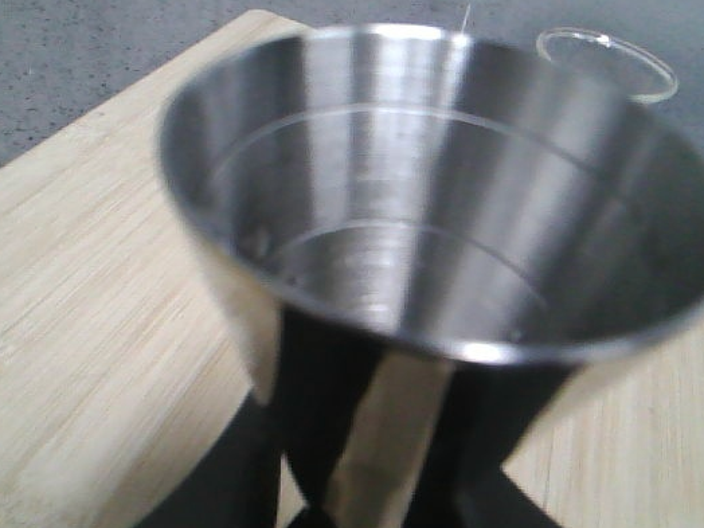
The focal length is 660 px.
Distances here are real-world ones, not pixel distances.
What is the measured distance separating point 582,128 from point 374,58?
0.101 feet

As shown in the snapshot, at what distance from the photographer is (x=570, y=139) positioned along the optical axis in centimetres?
9.0

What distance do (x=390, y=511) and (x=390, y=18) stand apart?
403 mm

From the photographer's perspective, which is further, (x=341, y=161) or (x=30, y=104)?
(x=30, y=104)

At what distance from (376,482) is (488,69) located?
59mm

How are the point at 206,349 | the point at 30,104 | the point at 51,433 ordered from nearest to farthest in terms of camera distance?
the point at 51,433 → the point at 206,349 → the point at 30,104

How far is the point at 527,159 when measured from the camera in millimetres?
96

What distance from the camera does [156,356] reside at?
0.582ft

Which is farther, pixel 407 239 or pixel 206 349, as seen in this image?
pixel 206 349

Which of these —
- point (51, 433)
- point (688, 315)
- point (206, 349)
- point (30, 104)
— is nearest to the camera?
point (688, 315)

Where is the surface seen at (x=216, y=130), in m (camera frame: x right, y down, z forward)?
(-0.017, -0.017, 0.085)

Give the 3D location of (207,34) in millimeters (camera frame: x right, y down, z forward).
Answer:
(-80, -127, 363)

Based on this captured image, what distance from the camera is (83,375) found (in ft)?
0.554

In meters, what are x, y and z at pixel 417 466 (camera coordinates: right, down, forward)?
(0.006, 0.020, 0.066)

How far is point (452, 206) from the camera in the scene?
106mm

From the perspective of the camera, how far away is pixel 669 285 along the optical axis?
73mm

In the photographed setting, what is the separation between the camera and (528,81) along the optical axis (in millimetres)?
92

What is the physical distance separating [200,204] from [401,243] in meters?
0.039

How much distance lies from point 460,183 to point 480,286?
1.7 centimetres

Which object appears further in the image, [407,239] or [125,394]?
[125,394]

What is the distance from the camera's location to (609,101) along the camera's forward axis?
8.5 cm

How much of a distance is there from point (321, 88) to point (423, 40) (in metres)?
0.016

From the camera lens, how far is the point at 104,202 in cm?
21.9
